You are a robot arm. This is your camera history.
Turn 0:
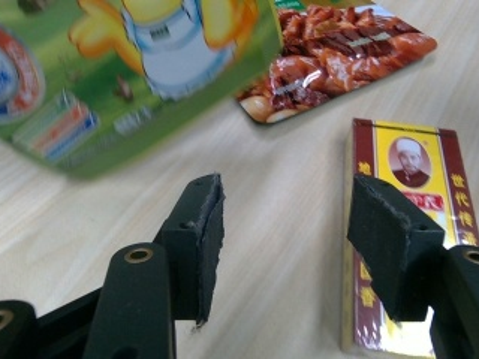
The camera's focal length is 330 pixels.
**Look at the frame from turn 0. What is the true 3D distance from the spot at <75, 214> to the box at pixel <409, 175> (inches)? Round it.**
~7 in

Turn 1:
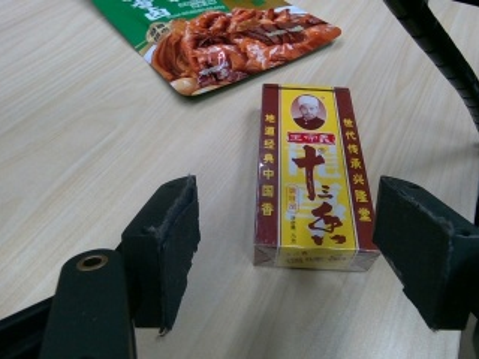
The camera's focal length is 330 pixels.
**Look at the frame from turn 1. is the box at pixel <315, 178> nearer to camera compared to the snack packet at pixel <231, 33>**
Yes

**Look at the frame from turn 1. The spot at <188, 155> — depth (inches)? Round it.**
I'd estimate 8 in.

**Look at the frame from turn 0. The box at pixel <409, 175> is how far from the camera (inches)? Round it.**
Its depth is about 6 in.

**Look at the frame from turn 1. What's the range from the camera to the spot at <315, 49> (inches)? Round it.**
Close to 11 in.

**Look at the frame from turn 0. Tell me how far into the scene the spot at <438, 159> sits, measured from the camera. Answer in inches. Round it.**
6 in or so.

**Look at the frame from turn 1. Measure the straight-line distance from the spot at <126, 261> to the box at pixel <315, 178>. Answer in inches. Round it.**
Looks like 5 in.

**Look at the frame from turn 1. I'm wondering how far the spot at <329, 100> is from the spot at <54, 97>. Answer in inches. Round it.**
8 in

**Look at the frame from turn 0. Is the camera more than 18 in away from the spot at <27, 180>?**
No

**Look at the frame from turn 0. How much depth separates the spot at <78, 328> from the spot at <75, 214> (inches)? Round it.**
It's 5 in deeper.

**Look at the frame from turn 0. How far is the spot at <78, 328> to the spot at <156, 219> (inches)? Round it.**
The distance is about 5 in.

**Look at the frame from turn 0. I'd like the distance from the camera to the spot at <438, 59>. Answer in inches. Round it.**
I'd say 10 in.

